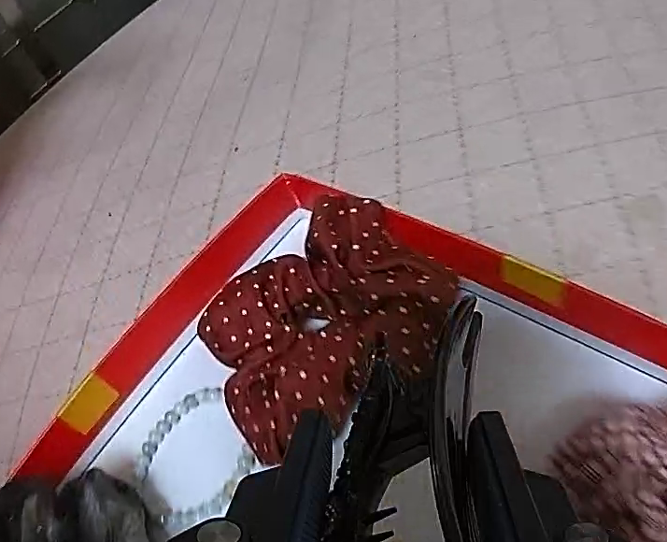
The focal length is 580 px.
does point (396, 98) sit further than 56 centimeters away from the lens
No.
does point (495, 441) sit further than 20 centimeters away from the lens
No.
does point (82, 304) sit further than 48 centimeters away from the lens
No.
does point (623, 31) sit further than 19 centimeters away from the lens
Yes.
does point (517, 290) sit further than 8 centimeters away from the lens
Yes.
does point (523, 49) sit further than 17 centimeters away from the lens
Yes.
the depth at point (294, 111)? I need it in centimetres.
34.2 centimeters.
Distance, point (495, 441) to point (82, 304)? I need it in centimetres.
26.4 centimeters.
